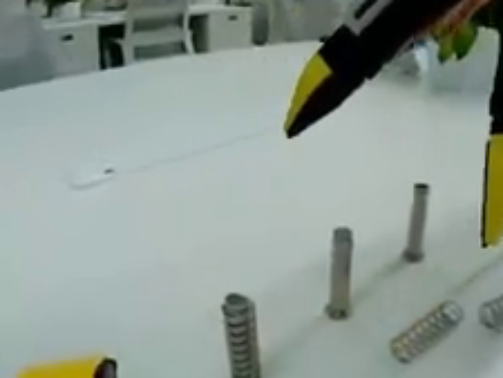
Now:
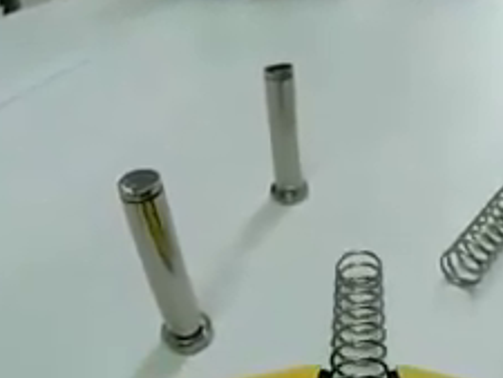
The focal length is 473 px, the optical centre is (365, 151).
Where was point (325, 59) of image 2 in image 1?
[464, 169]
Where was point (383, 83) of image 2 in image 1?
hidden
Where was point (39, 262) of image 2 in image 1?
[255, 259]
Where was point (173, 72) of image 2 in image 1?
[353, 155]
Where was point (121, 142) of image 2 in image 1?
[314, 199]
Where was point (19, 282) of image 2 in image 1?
[241, 266]
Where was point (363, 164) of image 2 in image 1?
[462, 250]
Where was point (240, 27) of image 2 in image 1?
[408, 126]
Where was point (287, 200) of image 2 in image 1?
[410, 260]
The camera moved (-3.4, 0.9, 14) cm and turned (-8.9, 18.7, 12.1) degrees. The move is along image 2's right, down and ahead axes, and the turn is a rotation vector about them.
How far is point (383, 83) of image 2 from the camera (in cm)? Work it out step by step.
Match in image 1: hidden, so can't triangulate
Depth ~ 32.6 cm
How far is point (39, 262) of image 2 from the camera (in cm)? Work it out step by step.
Match in image 1: (255, 259)
Lens distortion: too large to triangulate
Depth ~ 15.8 cm
